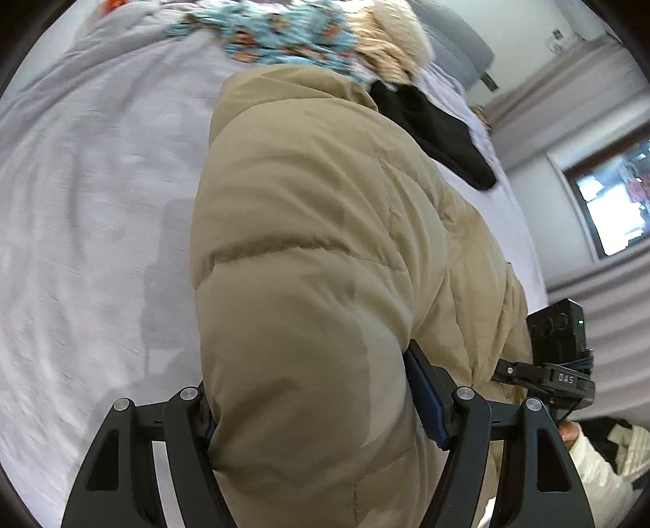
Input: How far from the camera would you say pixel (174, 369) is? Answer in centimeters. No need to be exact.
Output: 18 centimeters
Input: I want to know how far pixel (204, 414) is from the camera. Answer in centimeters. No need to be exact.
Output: 8 centimeters
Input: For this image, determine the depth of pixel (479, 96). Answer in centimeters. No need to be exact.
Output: 136 centimeters
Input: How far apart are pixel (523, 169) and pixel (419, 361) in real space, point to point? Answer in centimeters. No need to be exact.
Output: 197 centimeters
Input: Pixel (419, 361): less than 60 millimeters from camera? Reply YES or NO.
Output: NO
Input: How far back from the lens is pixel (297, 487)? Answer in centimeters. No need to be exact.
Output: 7 centimeters
